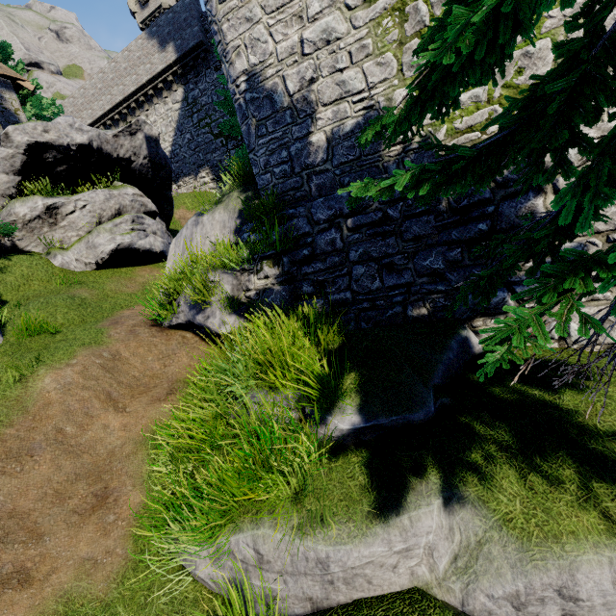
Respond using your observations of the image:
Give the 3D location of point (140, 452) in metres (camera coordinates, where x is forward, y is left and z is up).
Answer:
(4.70, 2.56, -2.21)

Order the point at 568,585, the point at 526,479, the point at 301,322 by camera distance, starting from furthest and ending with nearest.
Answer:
the point at 301,322, the point at 526,479, the point at 568,585

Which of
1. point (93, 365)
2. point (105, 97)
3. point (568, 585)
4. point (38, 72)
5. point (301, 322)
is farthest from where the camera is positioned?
point (38, 72)

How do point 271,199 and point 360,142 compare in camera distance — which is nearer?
point 360,142

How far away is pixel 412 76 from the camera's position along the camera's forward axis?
16.7 feet

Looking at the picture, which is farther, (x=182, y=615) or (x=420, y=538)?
(x=182, y=615)

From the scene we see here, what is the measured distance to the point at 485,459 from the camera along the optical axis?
326 cm

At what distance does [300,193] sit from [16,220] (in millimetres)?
9865

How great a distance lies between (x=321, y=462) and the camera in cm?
351

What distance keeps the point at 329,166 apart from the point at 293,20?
99.8 inches

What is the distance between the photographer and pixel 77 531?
12.3 feet

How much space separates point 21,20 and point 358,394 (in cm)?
12547

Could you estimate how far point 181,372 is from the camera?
632cm

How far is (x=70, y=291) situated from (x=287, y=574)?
9.39 metres

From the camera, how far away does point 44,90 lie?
63125mm

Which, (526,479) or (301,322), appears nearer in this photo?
(526,479)

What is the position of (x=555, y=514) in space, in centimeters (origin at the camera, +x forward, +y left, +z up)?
(282, -227, -189)

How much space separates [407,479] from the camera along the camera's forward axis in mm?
3250

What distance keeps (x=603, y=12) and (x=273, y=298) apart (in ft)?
16.9

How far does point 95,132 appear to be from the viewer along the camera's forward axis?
11.7 m

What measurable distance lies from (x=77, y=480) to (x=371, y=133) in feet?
18.9

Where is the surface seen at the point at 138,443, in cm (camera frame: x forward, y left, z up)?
(484, 267, -213)

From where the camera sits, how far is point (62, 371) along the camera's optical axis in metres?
5.48
